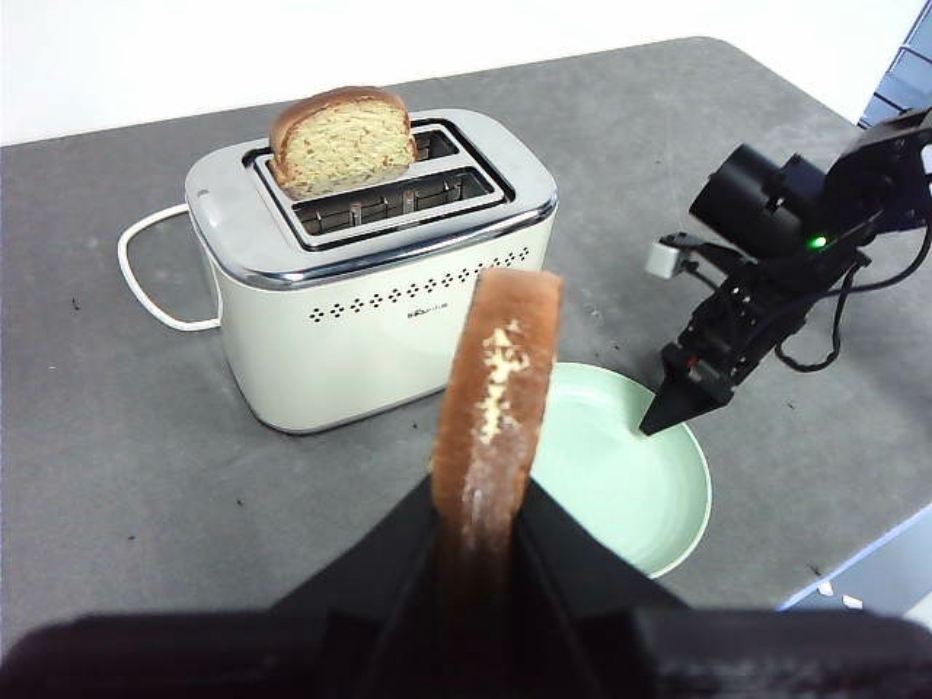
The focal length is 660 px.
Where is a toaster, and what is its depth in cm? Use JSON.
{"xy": [372, 278], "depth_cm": 40.9}
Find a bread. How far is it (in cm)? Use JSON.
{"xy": [498, 395], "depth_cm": 9.9}
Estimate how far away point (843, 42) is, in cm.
140.5
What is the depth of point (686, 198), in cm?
81.3
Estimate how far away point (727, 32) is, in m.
1.195
